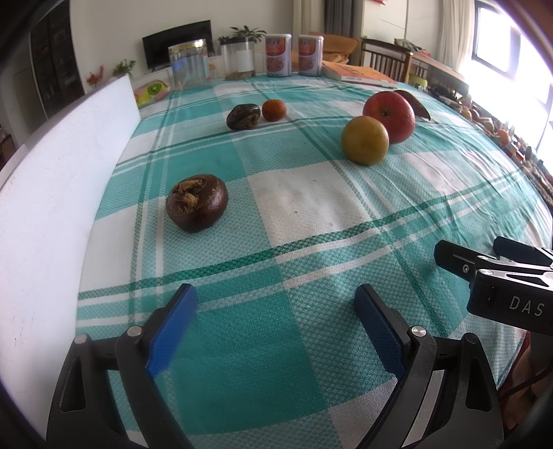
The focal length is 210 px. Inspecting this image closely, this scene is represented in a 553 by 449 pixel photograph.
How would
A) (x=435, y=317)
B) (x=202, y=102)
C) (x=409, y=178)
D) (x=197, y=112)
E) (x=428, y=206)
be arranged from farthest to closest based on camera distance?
(x=202, y=102), (x=197, y=112), (x=409, y=178), (x=428, y=206), (x=435, y=317)

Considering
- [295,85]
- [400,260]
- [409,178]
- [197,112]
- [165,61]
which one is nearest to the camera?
[400,260]

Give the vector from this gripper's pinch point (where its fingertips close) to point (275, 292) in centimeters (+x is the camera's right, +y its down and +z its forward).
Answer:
(0.1, 0.0, -1.6)

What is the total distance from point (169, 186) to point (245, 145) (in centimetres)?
8.7

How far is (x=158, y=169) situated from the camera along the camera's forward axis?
0.630 feet

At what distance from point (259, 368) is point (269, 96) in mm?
371

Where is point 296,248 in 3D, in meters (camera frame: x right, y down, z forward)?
(0.014, 0.012, 0.131)

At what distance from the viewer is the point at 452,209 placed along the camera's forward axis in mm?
152

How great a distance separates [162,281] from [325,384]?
4.37 inches

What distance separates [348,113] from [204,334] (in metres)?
0.32

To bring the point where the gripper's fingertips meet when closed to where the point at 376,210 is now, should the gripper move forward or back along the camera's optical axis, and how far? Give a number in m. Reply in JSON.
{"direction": "forward", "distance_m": 0.021}

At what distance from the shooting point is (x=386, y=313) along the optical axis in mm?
78

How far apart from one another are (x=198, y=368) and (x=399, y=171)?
0.23 metres

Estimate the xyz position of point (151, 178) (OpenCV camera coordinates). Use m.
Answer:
(-0.122, -0.050, 0.183)

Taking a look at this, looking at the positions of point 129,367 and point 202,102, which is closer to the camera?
point 129,367

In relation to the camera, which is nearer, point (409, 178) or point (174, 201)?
point (174, 201)

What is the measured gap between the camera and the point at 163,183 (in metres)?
0.17

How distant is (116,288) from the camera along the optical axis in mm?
113

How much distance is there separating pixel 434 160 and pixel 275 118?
0.21 metres

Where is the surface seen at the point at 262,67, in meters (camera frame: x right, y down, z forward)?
(-0.029, -0.420, 0.441)

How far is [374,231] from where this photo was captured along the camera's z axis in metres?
0.14

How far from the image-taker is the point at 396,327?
69 mm

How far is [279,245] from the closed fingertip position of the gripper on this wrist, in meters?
0.03

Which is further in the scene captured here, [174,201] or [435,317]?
[174,201]

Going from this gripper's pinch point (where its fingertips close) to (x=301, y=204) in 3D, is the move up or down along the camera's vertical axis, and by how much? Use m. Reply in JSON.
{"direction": "up", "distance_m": 0.052}

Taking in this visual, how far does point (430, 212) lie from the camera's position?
0.15 metres

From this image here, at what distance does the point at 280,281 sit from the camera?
0.388ft
